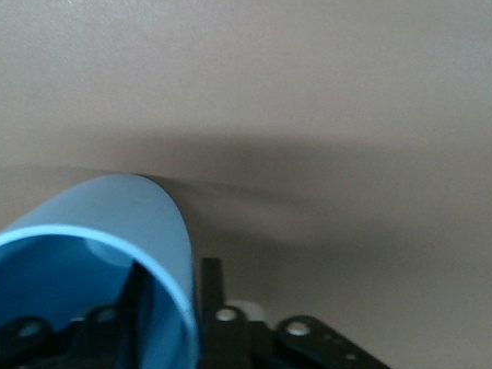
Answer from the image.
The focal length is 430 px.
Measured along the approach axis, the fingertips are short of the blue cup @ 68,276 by 0.9 in.
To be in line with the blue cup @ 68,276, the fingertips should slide 2.0 in to the left.
